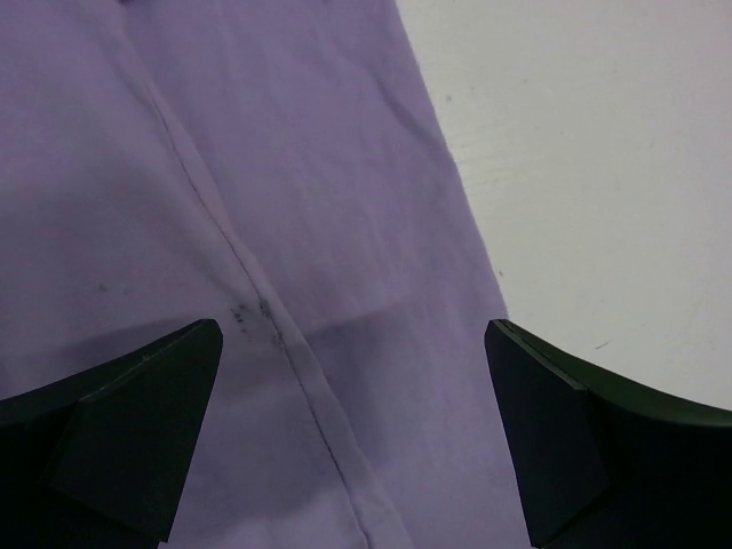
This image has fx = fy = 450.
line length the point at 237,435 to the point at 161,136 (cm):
11.3
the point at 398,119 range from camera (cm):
18.8
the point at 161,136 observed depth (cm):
15.6
